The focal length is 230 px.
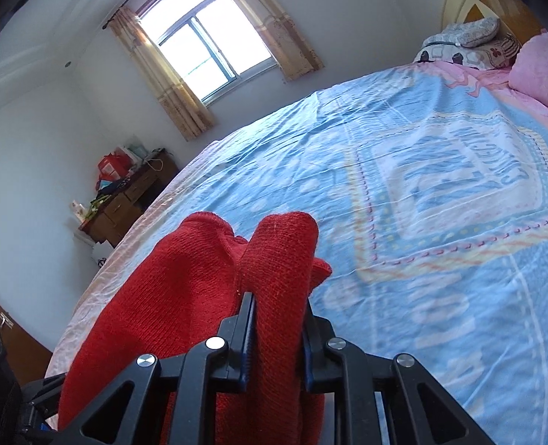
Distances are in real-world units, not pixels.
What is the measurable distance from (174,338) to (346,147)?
1.200 feet

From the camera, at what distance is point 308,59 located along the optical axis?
58.70 inches

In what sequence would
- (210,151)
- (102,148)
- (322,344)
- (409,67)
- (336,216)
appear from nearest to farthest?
1. (322,344)
2. (336,216)
3. (409,67)
4. (210,151)
5. (102,148)

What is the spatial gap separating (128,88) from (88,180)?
112.5 cm

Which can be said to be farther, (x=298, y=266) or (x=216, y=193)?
(x=216, y=193)

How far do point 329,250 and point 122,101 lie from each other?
2.95 metres

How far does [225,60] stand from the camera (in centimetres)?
173.3

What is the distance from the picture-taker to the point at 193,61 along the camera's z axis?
1.76 metres

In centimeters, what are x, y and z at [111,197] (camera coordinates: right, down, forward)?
(-138.7, -24.5, 161.1)

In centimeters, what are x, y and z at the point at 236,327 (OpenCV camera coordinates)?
(-1.5, 4.2, 8.4)

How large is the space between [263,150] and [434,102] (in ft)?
1.49

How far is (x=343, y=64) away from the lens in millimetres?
1508

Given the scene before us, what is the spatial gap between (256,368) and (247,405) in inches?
0.76

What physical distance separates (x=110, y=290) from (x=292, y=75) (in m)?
1.88

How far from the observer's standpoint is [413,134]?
29.2 cm

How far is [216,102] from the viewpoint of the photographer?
6.436 ft

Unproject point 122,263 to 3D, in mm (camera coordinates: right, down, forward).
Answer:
(-441, 112, 556)

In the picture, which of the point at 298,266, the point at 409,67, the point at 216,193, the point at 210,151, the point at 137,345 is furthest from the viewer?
the point at 210,151

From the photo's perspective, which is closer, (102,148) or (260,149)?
(260,149)

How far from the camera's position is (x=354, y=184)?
0.27 meters

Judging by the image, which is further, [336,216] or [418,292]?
[336,216]

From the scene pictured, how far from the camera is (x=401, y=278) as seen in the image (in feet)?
0.50

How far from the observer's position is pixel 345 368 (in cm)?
6.0
